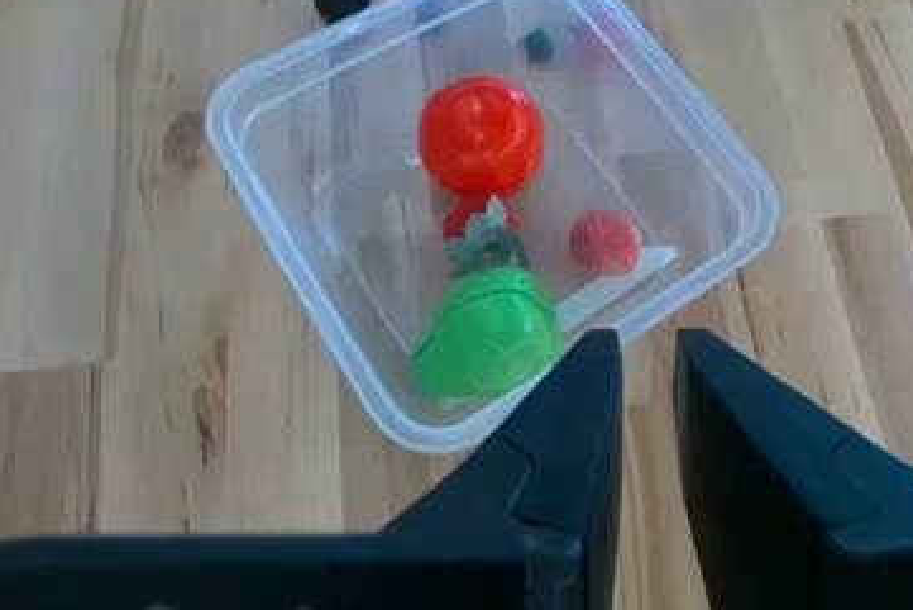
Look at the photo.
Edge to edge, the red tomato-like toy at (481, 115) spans 5.2 cm.
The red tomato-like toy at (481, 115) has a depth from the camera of 34.1 cm.
